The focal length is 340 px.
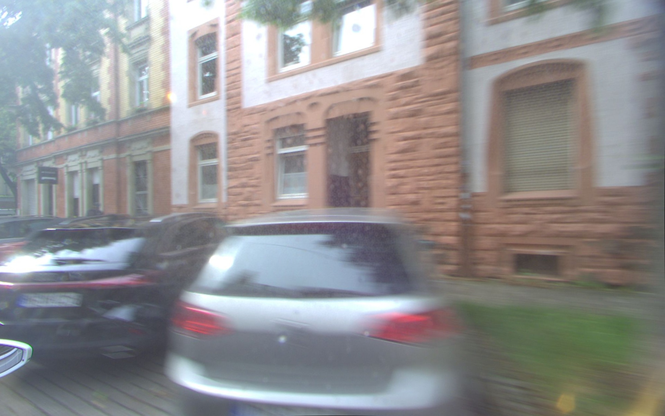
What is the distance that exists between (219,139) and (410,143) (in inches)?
256

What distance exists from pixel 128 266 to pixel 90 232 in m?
0.63

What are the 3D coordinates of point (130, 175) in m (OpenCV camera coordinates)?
(-8.16, -1.50, 13.69)

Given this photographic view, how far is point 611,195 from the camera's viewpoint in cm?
575

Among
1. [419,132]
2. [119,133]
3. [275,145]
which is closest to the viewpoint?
[419,132]

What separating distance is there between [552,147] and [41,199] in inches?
924

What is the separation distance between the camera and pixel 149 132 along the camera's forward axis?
42.2ft

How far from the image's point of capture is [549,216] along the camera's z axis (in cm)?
623

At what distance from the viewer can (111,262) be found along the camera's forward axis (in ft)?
9.73

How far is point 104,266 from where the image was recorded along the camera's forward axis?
2.92m

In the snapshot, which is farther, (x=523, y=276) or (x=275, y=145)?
(x=275, y=145)

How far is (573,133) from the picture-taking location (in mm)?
6191

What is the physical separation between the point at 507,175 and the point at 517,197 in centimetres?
52

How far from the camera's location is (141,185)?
1357 centimetres

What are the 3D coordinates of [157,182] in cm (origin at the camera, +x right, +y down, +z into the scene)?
(-662, -116, 1279)

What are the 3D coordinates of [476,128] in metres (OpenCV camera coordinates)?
(2.90, -1.67, 6.90)

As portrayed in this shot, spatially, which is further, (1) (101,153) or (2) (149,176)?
(1) (101,153)

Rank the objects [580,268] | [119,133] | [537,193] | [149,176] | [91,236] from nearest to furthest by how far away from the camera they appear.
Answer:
[91,236] → [580,268] → [537,193] → [149,176] → [119,133]

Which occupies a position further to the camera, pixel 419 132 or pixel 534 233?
pixel 419 132

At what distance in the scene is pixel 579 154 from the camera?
6.06m

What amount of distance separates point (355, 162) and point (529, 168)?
4455 millimetres

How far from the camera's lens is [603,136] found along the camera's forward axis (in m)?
5.83

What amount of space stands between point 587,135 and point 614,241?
5.93ft
